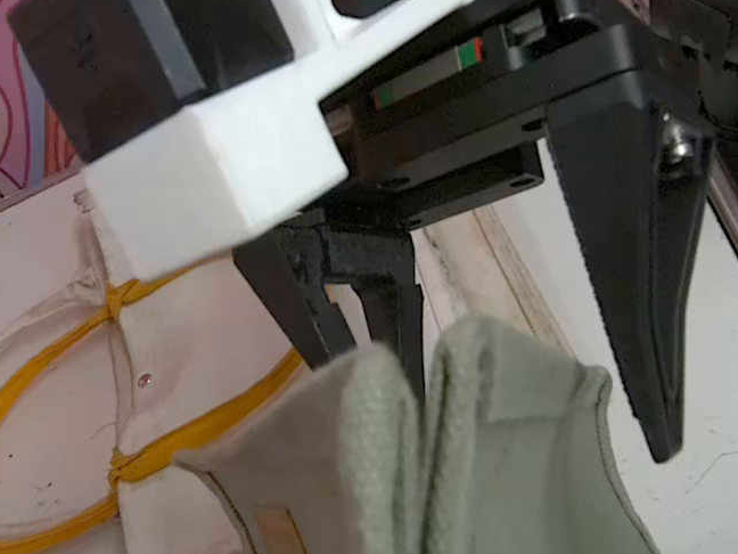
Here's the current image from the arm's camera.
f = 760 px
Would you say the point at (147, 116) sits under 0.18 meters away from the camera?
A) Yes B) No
A)
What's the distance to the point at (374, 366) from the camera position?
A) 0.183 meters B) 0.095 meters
B)
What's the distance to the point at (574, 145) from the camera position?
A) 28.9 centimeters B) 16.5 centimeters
B)
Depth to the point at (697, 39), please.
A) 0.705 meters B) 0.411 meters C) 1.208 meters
B)
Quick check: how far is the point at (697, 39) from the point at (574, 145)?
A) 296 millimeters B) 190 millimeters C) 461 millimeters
A)
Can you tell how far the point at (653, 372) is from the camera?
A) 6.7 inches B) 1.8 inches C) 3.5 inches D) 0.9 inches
A)
